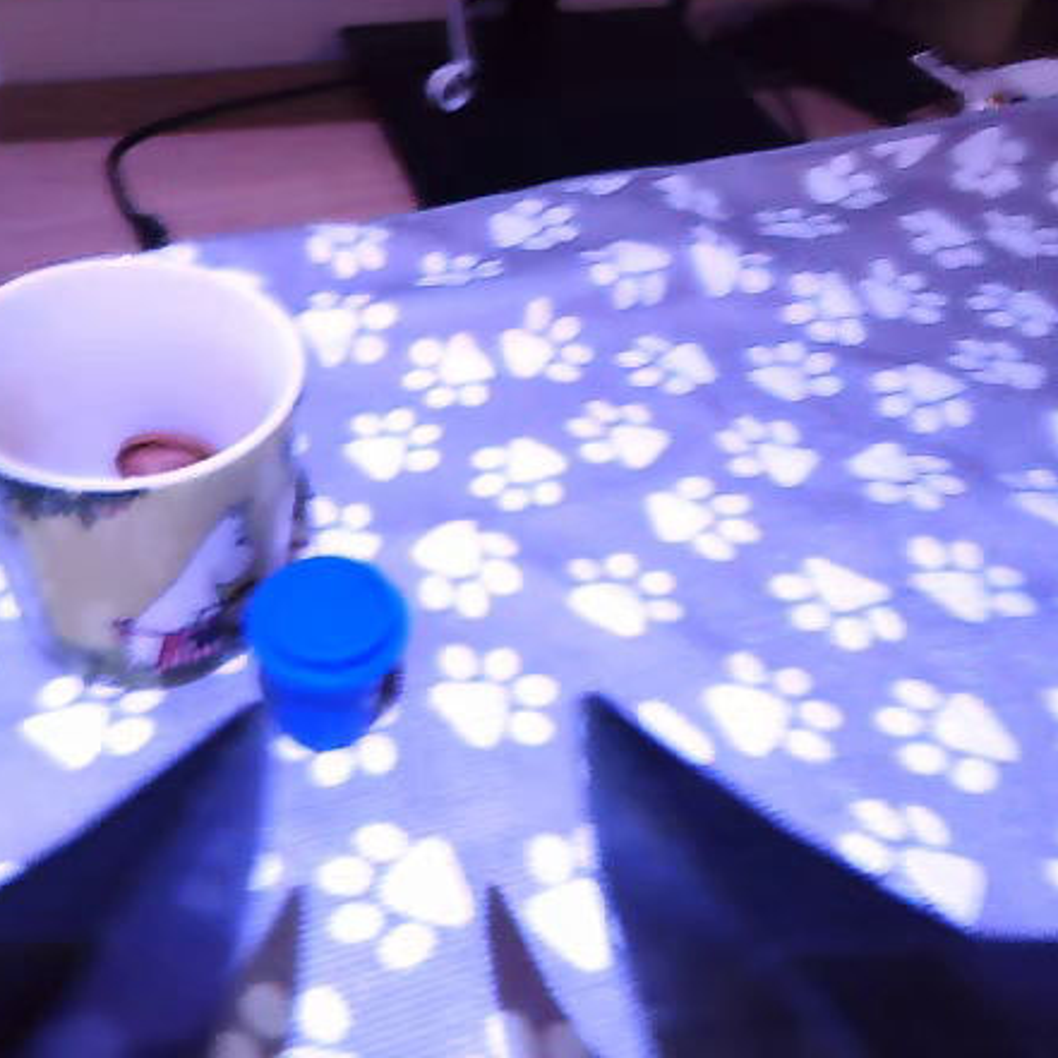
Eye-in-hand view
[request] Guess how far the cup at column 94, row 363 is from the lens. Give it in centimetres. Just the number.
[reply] 28.6
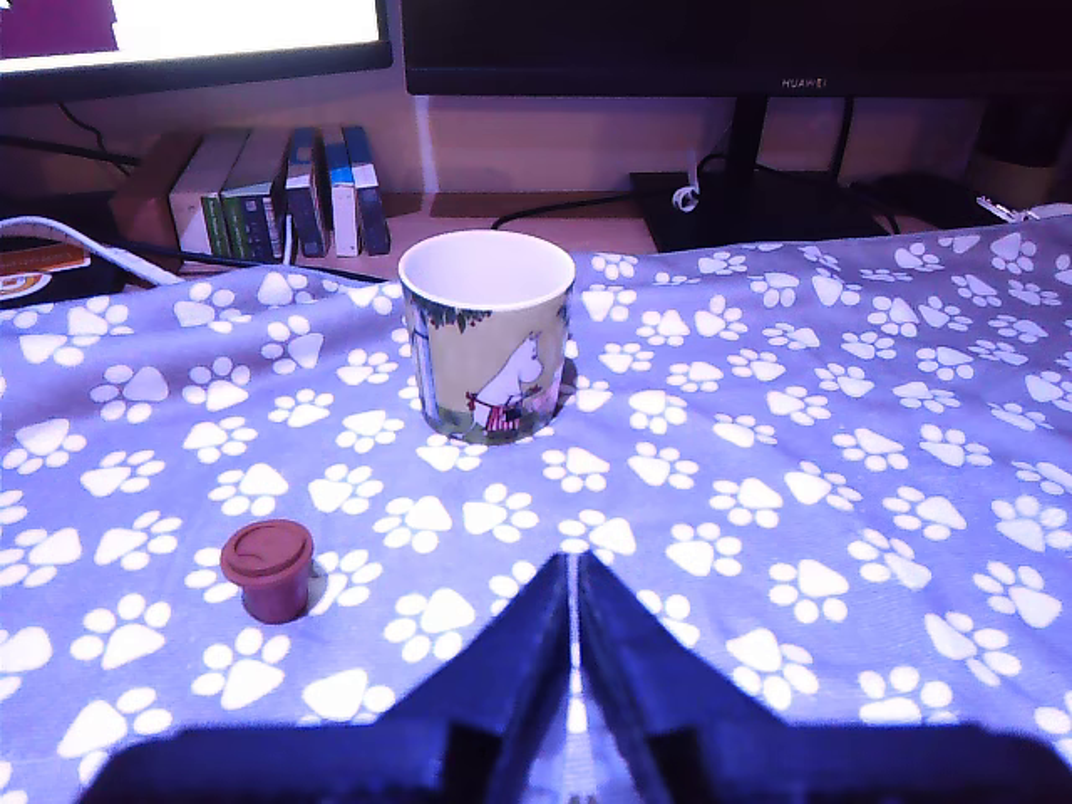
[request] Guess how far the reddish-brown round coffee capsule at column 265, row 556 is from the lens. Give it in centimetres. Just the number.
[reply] 25.7
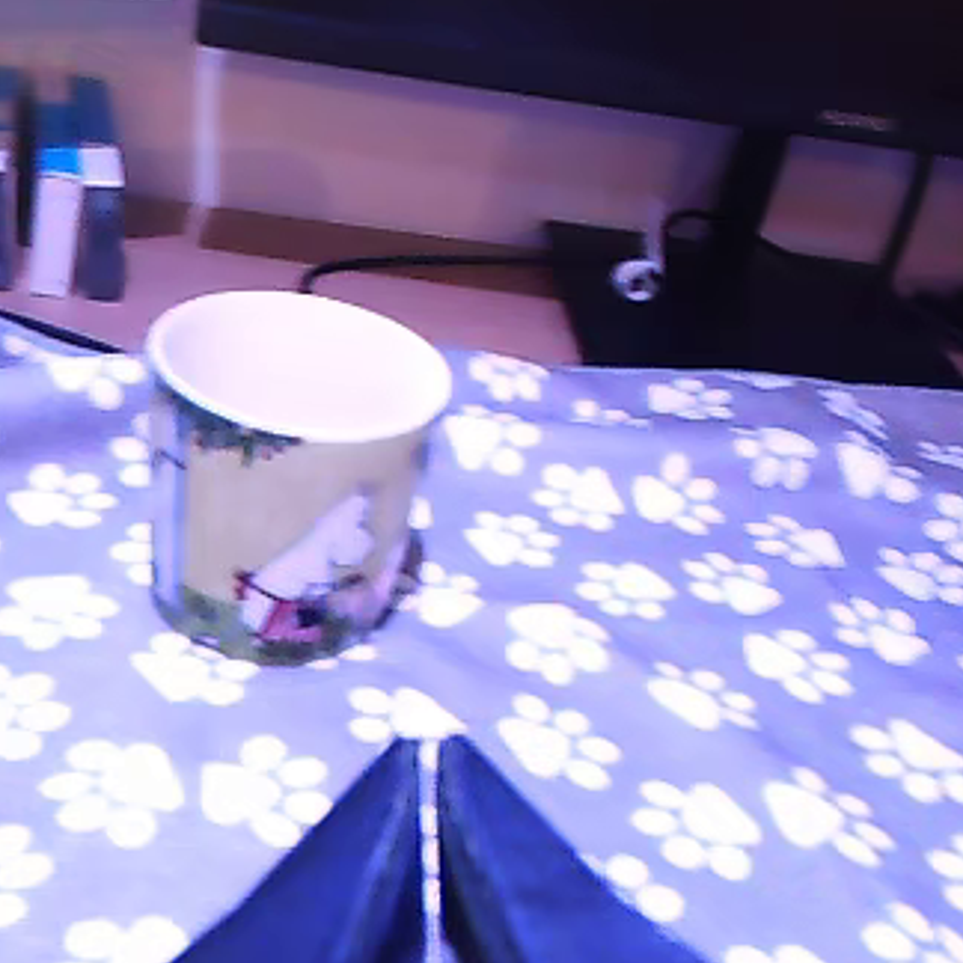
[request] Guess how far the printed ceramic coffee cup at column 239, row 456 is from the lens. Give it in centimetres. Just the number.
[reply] 33.8
